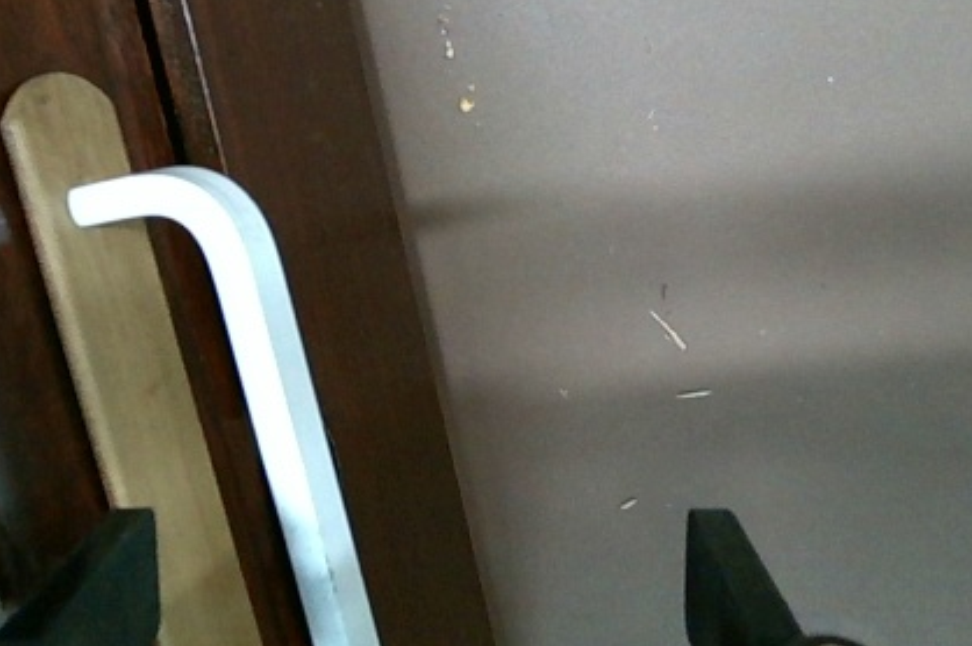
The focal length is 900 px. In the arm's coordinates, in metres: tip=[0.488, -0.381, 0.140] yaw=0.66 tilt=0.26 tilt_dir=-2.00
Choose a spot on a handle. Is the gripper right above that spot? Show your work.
Handle: at (275, 391)
Where the gripper would land: (549, 287)
Gap right in the picture ≈ -0.025 m
Gap up in the picture ≈ 0.028 m, ignoring height (the point only appears below the landing spot because of the viewpoint)
Picture right, in the arm's axes = (cos(yaw), sin(yaw)) = (cos(0.66), sin(0.66)) = (0.790, 0.613)
Picture up, in the arm's axes = (-sin(yaw), cos(yaw)) = (-0.613, 0.790)
Move = gap right × picture right + gap up × picture up = -0.025 × (0.790, 0.613) + 0.028 × (-0.613, 0.790) = (-0.037, 0.007) m
New position = tip + move = (0.488, -0.381) + (-0.037, 0.007) = (0.451, -0.374) m
Distance to move = √((-0.037)² + 0.007²) = 0.038 m
Lined up (within 0.02 m)? 0.038 ≥ 0.02, so no
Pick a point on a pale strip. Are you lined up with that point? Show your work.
Pale strip: at (124, 391)
Where the gripper would land: (549, 287)
Gap right in the picture ≈ -0.052 m
Gap up in the picture ≈ 0.028 m, ignoring height (the point only appears below the landing spot because of the viewpoint)
Picture right, in the arm's axes = (cos(yaw), sin(yaw)) = (cos(0.66), sin(0.66)) = (0.790, 0.613)
Picture up, in the arm's axes = (-sin(yaw), cos(yaw)) = (-0.613, 0.790)
Move = gap right × picture right + gap up × picture up = -0.052 × (0.790, 0.613) + 0.028 × (-0.613, 0.790) = (-0.058, -0.010) m
New position = tip + move = (0.488, -0.381) + (-0.058, -0.010) = (0.430, -0.391) m
Distance to move = √((-0.058)² + (-0.010)²) = 0.059 m
Lined up (within 0.02 m)? 0.059 ≥ 0.02, so no
